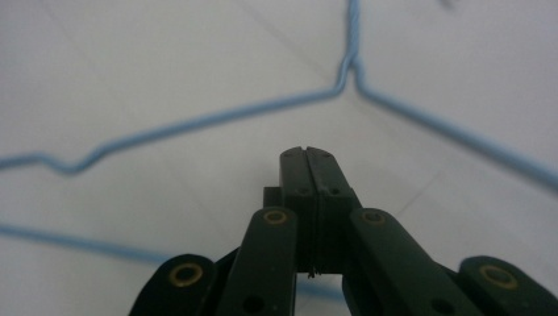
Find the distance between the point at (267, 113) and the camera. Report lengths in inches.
5.9 inches.
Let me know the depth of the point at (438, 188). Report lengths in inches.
5.2 inches.
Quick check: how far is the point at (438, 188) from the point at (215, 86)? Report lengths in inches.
4.9 inches.
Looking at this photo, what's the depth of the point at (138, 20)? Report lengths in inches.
6.9 inches.
